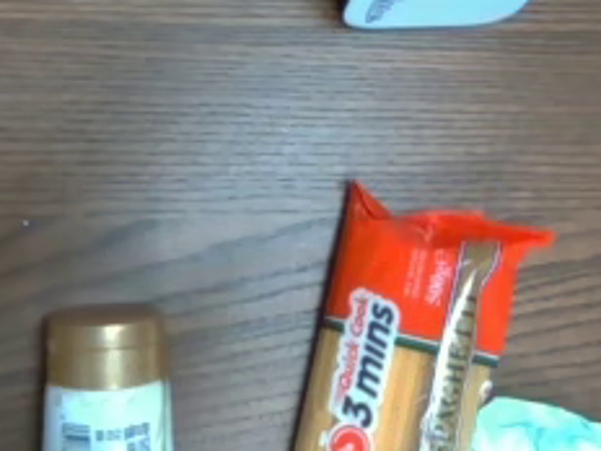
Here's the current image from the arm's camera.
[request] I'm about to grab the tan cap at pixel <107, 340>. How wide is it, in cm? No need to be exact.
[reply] About 3 centimeters.
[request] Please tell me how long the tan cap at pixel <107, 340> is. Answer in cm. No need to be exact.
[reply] About 5 centimeters.
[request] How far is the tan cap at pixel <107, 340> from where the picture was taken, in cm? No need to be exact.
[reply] About 34 centimeters.
